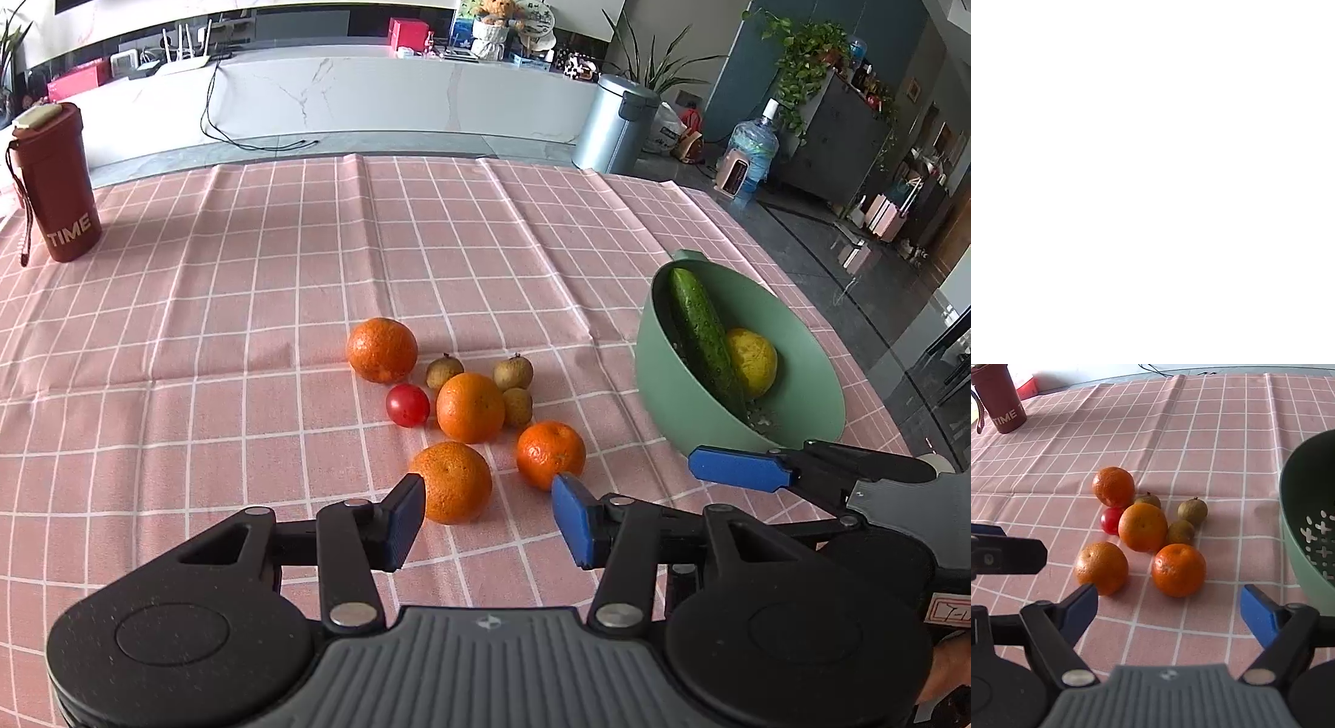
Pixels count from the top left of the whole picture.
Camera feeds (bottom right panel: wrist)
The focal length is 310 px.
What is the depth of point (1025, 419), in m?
0.568
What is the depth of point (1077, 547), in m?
0.308
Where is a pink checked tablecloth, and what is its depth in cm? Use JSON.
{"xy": [1216, 436], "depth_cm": 40.1}
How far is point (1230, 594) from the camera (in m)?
0.244
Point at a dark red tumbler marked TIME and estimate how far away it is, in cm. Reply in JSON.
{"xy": [998, 397], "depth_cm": 50.0}
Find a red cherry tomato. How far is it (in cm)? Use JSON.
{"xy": [1111, 521], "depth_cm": 29.9}
